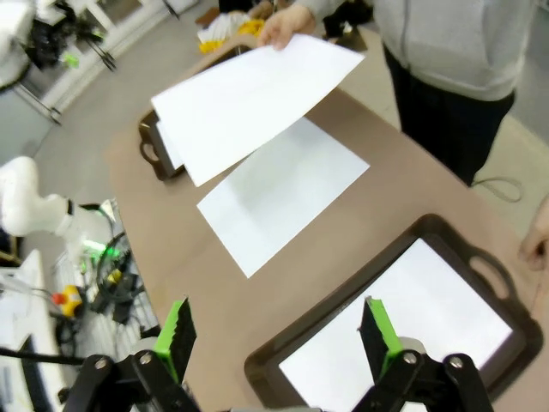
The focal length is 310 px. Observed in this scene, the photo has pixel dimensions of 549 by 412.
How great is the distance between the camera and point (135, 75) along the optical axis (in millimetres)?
2884

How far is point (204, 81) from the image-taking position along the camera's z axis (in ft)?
1.59

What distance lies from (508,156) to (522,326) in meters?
1.31

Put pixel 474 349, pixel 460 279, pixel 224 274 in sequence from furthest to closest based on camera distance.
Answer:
pixel 224 274
pixel 460 279
pixel 474 349

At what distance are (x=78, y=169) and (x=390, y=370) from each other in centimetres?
319.2

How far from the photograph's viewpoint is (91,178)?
2.39m

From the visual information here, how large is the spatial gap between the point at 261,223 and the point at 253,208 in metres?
0.04

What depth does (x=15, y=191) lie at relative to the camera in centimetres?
59.3

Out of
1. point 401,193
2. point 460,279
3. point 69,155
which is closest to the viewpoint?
point 460,279

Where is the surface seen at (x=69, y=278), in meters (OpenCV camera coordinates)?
(-0.740, 0.226, 0.913)

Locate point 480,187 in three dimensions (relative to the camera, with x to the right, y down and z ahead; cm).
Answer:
(96.5, -13.1, 124.2)

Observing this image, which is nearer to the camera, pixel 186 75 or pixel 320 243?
pixel 320 243

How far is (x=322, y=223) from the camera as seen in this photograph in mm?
524

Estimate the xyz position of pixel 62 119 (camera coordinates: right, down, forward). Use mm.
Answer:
(-2912, -1290, 3326)

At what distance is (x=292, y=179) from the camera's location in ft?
1.90

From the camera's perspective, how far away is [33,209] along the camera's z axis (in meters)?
0.64

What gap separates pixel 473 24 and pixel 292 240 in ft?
1.55

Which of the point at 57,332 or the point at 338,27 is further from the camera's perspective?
the point at 338,27

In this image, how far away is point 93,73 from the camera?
10.972 feet

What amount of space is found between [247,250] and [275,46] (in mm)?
374

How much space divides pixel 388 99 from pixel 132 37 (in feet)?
11.41

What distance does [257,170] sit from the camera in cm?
61.8

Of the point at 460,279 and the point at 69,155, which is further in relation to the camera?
the point at 69,155
